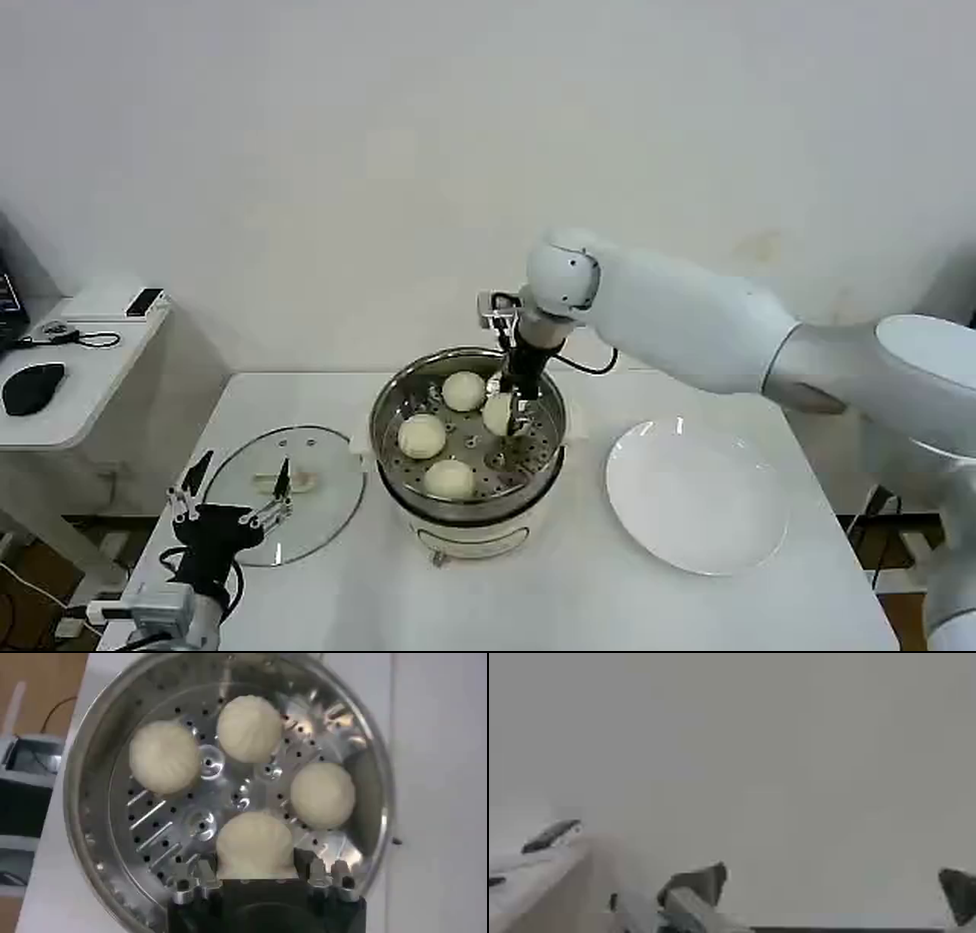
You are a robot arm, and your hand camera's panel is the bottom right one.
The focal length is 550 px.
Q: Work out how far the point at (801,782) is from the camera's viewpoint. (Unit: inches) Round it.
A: 26
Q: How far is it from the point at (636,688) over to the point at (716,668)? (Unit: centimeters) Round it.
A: 10
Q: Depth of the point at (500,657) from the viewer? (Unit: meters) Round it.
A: 0.69
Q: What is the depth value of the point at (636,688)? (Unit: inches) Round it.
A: 26
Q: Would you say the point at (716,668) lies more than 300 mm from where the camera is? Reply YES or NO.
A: YES
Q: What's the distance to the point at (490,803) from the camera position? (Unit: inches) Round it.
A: 29
